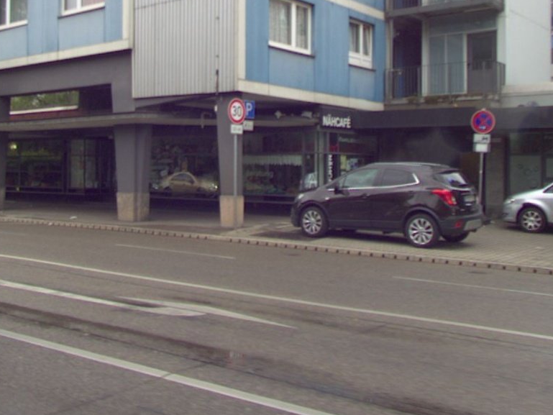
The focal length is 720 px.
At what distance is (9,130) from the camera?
876 inches

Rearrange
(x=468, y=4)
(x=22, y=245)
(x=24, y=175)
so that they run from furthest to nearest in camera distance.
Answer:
(x=24, y=175) > (x=468, y=4) > (x=22, y=245)

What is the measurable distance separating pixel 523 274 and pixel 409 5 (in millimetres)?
15131

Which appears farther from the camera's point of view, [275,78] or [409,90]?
[409,90]

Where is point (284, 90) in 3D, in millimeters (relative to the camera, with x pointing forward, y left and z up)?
(18679, -183, 2962)

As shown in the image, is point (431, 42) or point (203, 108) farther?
point (431, 42)

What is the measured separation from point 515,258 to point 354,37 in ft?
35.2

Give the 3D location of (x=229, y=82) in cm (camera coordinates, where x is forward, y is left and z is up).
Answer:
(1718, 116, 295)

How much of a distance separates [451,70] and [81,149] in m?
13.7

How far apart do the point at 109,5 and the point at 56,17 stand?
7.94 ft

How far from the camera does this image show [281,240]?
630 inches

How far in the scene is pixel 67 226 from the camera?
64.6ft

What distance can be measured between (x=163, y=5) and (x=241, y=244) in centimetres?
670

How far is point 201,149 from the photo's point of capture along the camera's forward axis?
23.0 metres

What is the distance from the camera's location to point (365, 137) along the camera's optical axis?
2376 centimetres

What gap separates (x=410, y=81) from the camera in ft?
82.5

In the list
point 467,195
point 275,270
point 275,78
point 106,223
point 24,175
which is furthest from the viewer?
point 24,175

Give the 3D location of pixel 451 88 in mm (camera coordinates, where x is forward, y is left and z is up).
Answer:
(23341, -5500, 3687)

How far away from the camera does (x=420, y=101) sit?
22.5 m

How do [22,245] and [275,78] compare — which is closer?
[22,245]

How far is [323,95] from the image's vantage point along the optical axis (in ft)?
66.5

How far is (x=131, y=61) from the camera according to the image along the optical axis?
1912cm

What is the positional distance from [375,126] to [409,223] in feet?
22.9
